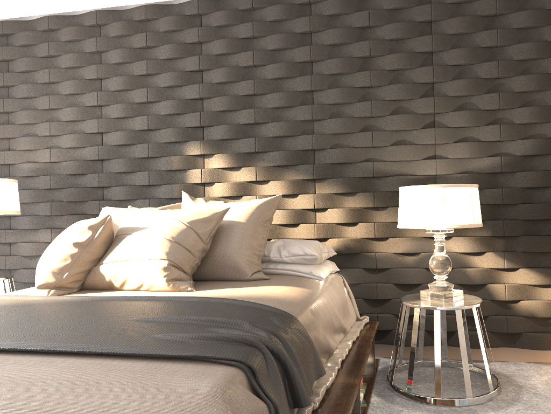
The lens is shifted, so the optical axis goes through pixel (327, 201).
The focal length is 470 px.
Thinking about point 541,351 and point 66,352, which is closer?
point 66,352

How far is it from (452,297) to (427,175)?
855 mm

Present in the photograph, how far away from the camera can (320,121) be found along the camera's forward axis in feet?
10.5

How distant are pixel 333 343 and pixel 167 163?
185cm

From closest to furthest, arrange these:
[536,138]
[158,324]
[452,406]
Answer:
1. [158,324]
2. [452,406]
3. [536,138]

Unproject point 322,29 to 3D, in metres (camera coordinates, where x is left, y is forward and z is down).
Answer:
(0.04, 3.18, -1.16)

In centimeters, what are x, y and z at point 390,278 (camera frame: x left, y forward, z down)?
(-41, 308, 50)

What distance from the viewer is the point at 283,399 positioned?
52.8 inches

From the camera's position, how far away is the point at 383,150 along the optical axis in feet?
10.2

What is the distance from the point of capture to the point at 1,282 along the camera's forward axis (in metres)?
3.02

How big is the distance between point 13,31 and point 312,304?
3.25 m

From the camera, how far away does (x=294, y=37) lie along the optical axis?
10.5 feet

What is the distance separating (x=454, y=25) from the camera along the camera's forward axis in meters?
3.02

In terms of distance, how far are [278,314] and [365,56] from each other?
6.47 ft

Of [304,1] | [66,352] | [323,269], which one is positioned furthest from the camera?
[304,1]

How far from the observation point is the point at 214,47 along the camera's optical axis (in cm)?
332

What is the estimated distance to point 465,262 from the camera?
301 cm

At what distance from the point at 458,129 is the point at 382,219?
0.75m

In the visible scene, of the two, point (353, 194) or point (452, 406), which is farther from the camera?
point (353, 194)

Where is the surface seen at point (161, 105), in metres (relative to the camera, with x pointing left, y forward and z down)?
(1.19, 3.39, -0.69)

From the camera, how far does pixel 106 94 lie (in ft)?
11.3

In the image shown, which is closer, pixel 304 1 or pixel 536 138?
pixel 536 138

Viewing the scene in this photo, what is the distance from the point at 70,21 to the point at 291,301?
2896mm
